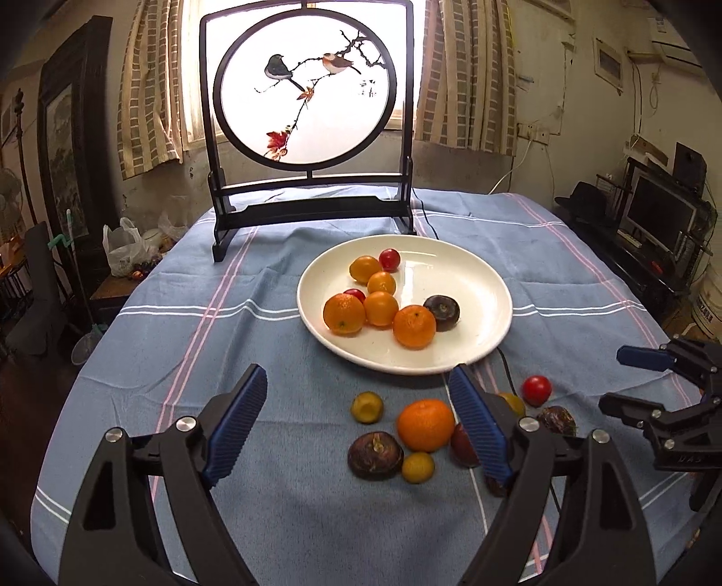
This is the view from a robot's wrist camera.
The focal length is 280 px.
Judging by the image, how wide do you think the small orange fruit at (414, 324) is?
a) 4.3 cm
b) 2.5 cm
a
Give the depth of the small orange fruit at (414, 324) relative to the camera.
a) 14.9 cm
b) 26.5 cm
b
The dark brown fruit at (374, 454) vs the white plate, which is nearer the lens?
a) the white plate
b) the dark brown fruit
b
